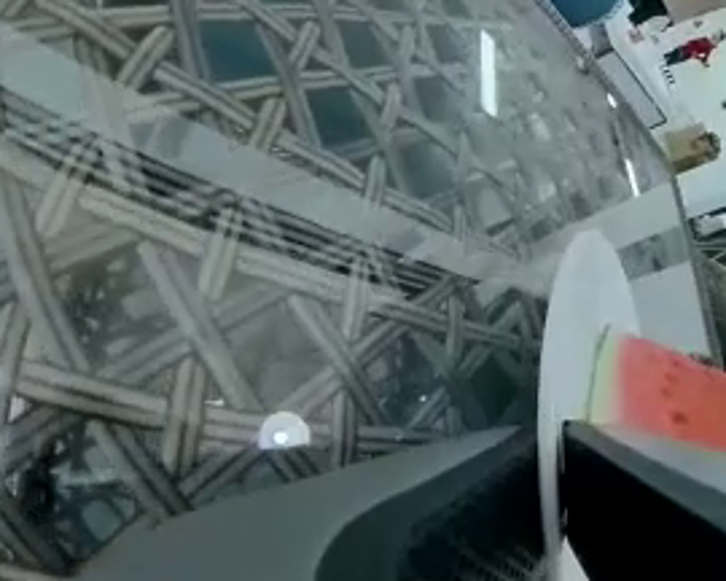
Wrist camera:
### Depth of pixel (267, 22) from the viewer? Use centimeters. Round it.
14

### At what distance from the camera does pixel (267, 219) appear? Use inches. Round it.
5

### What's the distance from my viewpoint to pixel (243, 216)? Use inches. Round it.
5

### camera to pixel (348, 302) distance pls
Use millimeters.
131

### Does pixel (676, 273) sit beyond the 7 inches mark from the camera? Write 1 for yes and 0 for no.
1

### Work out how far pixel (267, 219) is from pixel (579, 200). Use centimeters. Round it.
20

